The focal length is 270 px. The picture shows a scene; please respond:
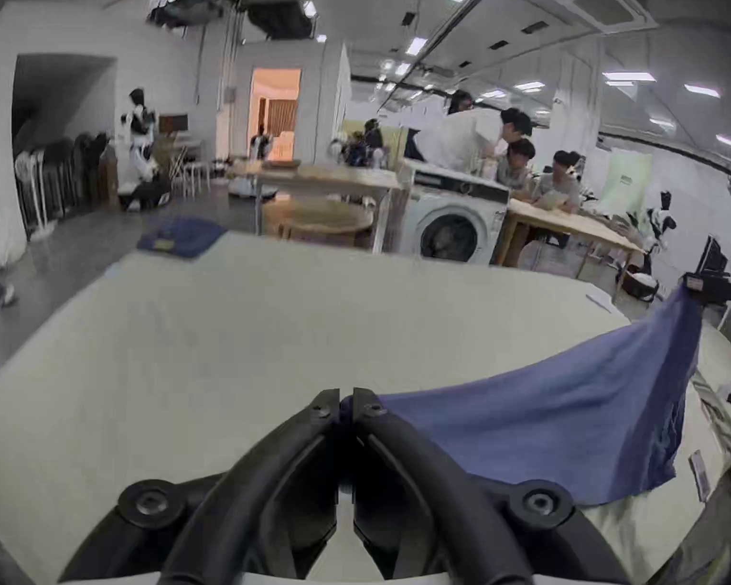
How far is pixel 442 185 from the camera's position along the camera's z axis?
1276 mm

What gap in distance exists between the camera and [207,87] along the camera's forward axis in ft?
12.19

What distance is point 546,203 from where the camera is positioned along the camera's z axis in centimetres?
170.4

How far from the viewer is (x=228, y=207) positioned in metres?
2.93

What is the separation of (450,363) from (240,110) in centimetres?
642.1

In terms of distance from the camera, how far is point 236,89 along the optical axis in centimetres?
432.1

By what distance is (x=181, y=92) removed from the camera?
3.45m

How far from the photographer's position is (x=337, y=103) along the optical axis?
503.8 centimetres

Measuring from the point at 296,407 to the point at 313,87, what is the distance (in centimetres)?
615.8

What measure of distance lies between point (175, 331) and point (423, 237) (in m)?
1.28

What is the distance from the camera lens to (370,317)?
0.63 metres

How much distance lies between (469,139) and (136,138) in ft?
11.45

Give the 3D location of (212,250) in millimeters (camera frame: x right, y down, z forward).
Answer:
(-493, -132, 778)

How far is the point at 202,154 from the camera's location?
440.3 centimetres

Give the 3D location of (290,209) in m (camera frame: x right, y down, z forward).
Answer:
(-0.498, -0.555, 1.705)

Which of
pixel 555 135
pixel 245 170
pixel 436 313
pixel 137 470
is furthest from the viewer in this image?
pixel 555 135

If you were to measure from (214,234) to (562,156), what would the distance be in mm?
2785

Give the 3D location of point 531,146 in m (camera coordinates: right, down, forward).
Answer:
(1.384, -1.144, 1.746)

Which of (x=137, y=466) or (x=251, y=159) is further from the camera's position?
(x=251, y=159)

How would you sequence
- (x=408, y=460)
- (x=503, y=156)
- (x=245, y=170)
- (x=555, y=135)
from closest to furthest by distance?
(x=408, y=460) < (x=245, y=170) < (x=503, y=156) < (x=555, y=135)

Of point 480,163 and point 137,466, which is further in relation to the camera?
point 480,163

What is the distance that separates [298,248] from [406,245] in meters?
0.73

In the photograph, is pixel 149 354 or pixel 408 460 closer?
pixel 408 460
